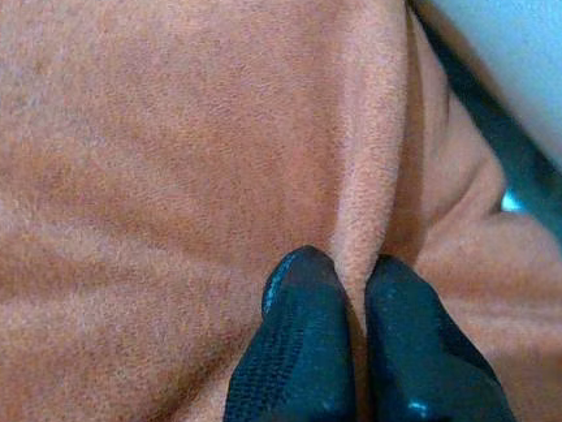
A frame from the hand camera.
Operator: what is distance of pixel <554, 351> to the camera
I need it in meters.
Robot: 0.100 m
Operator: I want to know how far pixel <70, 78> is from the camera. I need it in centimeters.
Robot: 10.5 cm
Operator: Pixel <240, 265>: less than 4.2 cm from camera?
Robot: nope
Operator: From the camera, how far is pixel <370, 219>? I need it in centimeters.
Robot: 9.7 cm
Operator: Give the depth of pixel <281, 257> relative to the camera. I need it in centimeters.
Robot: 10.3 cm
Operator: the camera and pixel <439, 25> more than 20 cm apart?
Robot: nope
